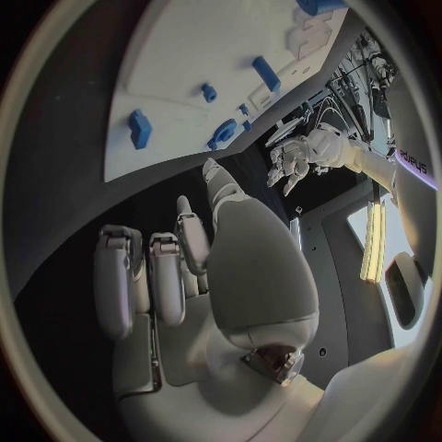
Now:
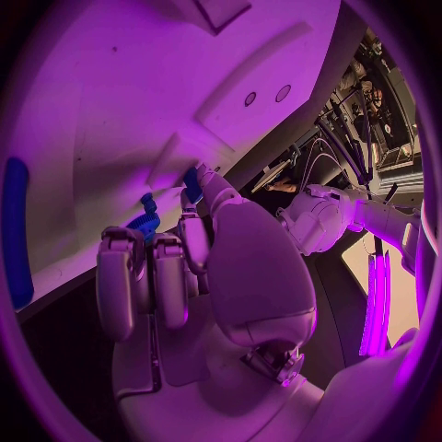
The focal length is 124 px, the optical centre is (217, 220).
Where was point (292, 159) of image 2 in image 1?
[305, 117]
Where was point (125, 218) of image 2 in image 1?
[226, 115]
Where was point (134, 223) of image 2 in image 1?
[227, 121]
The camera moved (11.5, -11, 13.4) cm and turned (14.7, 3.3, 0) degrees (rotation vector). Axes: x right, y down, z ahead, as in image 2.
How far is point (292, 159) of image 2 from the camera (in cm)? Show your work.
In image 1: (305, 117)
Lens distortion: too large to triangulate
Depth by eye ≈ 121.4 cm
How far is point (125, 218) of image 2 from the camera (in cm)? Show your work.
In image 1: (226, 115)
Lens distortion: too large to triangulate
Depth by eye ≈ 12.5 cm
